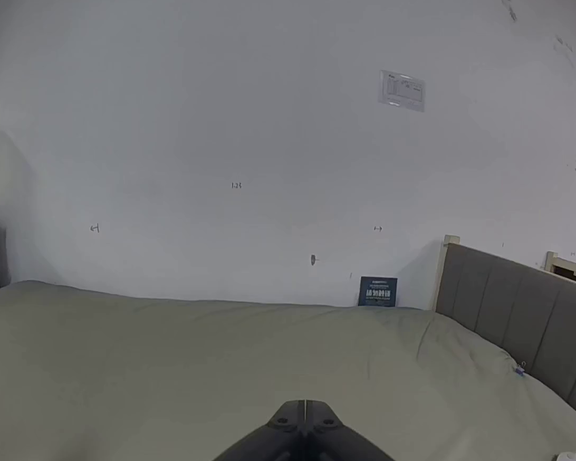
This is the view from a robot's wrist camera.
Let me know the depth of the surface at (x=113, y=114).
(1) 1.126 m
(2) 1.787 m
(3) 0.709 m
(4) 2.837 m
(1) 1.126 m
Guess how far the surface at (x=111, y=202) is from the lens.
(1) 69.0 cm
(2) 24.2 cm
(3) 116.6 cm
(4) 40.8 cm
(3) 116.6 cm
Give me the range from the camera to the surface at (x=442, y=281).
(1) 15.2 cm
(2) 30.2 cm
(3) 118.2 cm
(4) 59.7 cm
(3) 118.2 cm
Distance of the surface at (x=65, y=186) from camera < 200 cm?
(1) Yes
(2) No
(1) Yes
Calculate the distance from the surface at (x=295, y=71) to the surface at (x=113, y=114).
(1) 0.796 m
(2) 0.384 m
(1) 0.796 m
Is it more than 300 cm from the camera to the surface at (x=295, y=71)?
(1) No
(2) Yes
(1) No
